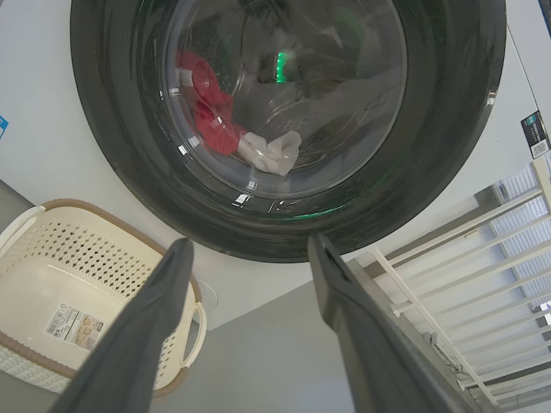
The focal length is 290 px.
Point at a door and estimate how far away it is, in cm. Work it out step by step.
Location: (118, 135)
Endpoints: (90, 125), (484, 125)
Span in pixels = 484 - 90 = 394 px
True span ≈ 44.5 cm
Distance from the camera = focal length * true span / span in pixels = 290 * 44.5 / 394 = 32.8 cm
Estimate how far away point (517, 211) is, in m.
1.179
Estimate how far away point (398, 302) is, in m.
1.430
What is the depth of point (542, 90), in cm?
31.5
